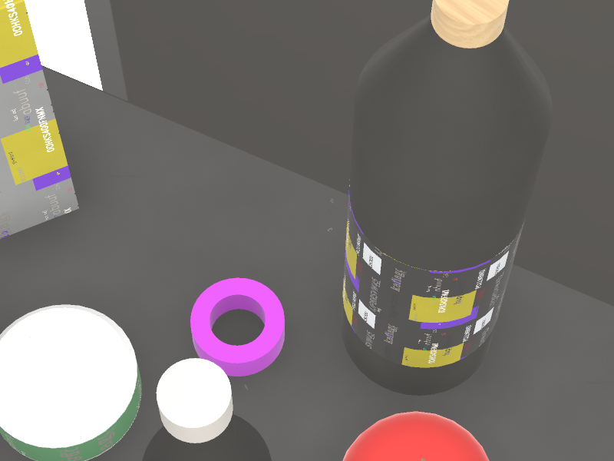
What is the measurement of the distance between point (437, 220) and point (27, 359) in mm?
270

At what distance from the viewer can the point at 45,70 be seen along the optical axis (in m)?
0.942

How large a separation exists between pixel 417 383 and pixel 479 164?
0.741 ft

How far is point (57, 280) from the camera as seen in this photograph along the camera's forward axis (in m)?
0.870

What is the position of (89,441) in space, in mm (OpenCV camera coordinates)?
(-117, 113, 791)

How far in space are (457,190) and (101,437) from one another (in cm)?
27.3

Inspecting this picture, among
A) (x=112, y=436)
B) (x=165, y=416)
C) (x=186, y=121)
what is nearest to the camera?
(x=165, y=416)

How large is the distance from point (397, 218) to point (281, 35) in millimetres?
536

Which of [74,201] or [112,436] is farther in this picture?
[74,201]

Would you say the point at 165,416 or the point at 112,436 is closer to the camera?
the point at 165,416

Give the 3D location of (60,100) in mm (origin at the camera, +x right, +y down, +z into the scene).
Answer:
(-156, -82, 931)

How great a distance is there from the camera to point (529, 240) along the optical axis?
49.80 inches

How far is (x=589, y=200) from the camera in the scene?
3.848ft

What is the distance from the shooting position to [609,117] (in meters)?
1.072

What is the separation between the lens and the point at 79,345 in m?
0.811

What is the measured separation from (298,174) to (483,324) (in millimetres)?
182

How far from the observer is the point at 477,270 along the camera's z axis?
0.706 metres

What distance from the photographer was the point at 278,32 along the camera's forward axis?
1178 millimetres

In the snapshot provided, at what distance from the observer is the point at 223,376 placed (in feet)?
1.939

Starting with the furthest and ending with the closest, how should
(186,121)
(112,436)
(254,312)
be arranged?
(186,121) → (254,312) → (112,436)

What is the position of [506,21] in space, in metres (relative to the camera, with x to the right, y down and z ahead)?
(0.140, -0.147, 1.034)

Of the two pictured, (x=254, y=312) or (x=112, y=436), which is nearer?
(x=112, y=436)

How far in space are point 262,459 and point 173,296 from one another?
0.224m
